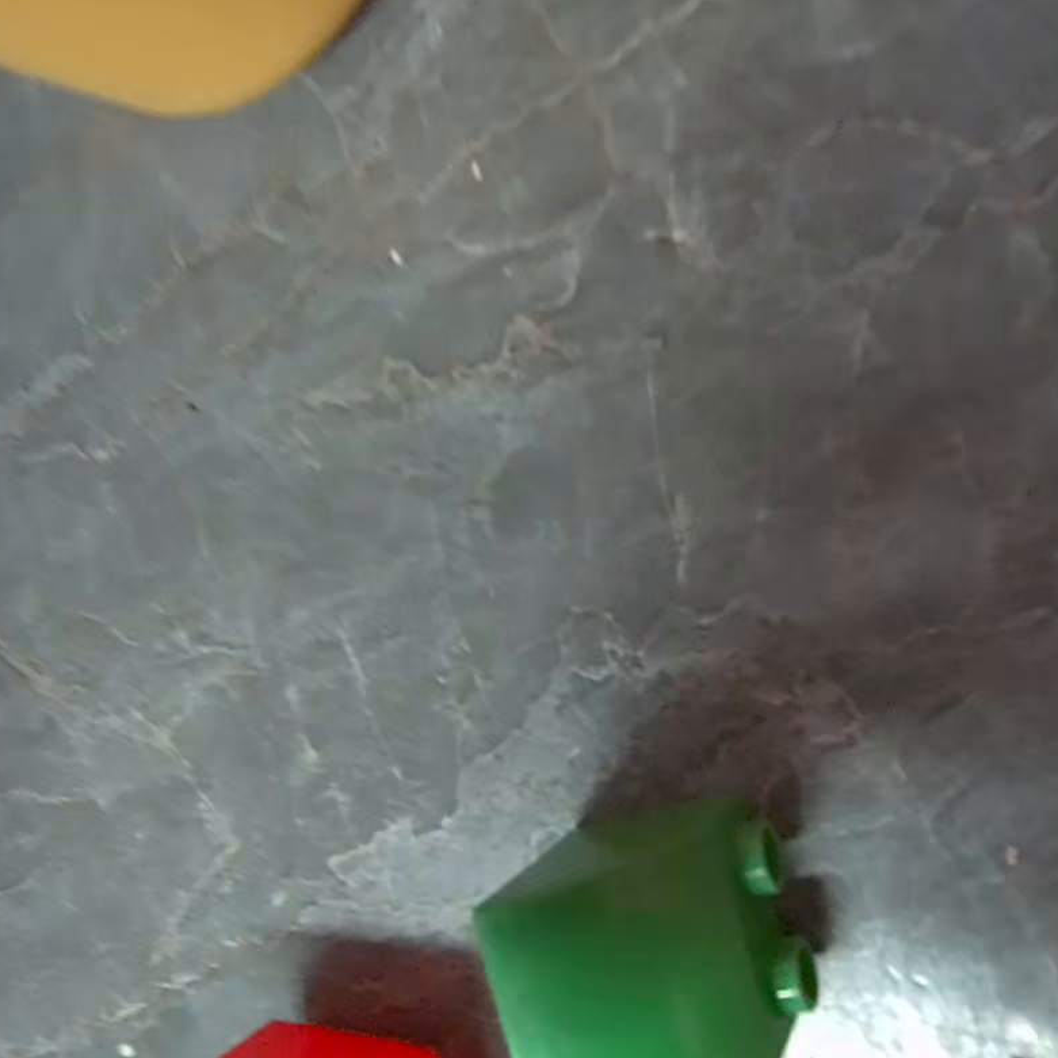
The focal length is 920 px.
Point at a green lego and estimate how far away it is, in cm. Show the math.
Pixel: (653, 978)
Endpoints: (501, 1017), (788, 931)
Apparent size = sqrt((788 - 501)^2 + (1017 - 931)^2) = 300 px
Real size: about 4.0 cm
Distance from the camera = focal length * real size / apparent size = 920 * 4.0 / 300 = 12.3 cm
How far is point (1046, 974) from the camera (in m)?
0.122
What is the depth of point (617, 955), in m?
0.114
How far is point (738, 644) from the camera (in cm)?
13.2
